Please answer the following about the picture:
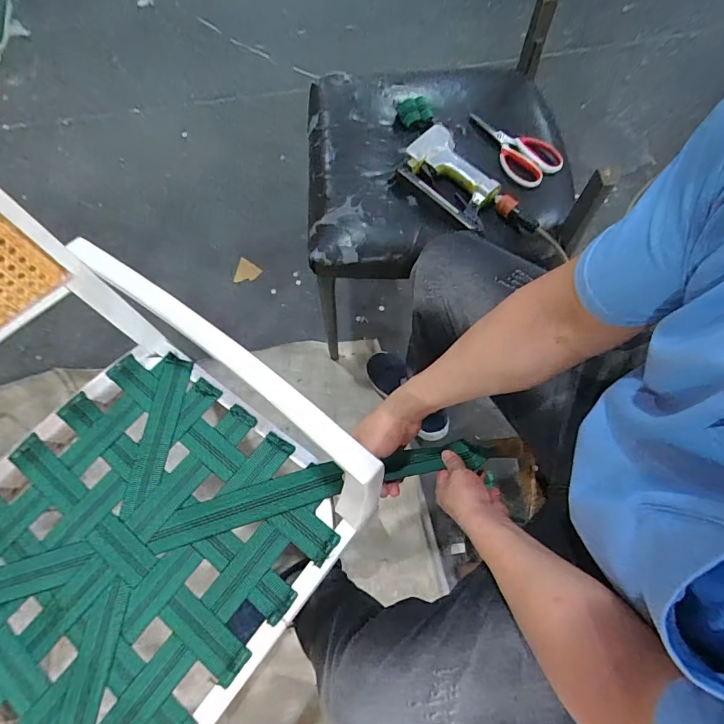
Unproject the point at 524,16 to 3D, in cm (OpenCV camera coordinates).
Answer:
(74.6, -158.8, 193.5)

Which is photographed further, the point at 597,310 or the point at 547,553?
the point at 547,553

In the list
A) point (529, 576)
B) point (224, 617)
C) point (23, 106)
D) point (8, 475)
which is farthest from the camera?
point (23, 106)

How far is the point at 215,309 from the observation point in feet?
3.76

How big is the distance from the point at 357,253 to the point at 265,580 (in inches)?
19.92

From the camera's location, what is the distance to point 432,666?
0.44 metres

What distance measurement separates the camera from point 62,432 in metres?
0.65

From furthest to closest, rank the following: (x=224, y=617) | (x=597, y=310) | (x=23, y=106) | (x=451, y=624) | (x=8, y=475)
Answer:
(x=23, y=106) > (x=8, y=475) > (x=224, y=617) > (x=451, y=624) > (x=597, y=310)

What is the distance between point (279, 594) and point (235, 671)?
0.10 meters

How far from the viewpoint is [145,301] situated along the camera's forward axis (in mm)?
497

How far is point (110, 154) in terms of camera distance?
4.758 ft

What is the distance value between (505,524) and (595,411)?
0.17 metres

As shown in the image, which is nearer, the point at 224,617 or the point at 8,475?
the point at 224,617

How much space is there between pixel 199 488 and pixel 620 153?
5.106 feet

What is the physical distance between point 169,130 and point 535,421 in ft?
4.91

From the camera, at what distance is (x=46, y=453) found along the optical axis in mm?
616

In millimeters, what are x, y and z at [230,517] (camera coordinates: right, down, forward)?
(-181, 213, 577)

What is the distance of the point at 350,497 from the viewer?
0.57 m

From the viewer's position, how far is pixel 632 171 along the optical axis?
1267 millimetres

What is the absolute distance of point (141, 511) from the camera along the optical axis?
0.59 m

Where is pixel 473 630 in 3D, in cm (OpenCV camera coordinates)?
(12.2, 29.4, 46.1)

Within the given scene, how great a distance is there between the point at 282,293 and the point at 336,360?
26.4cm

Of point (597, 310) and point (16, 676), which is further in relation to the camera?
point (16, 676)
